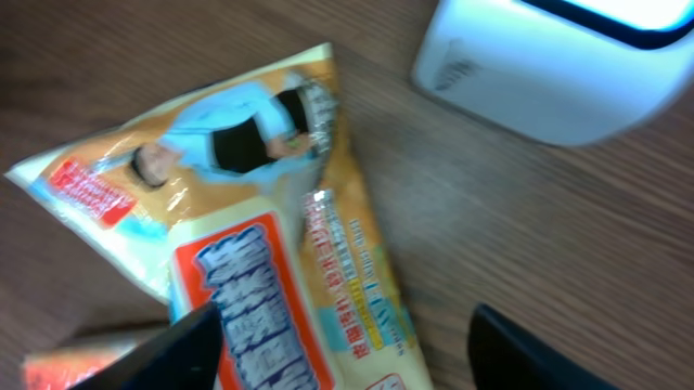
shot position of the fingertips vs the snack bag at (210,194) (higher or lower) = lower
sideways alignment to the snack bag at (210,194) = 0.05 metres to the left
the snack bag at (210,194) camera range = 0.14 metres
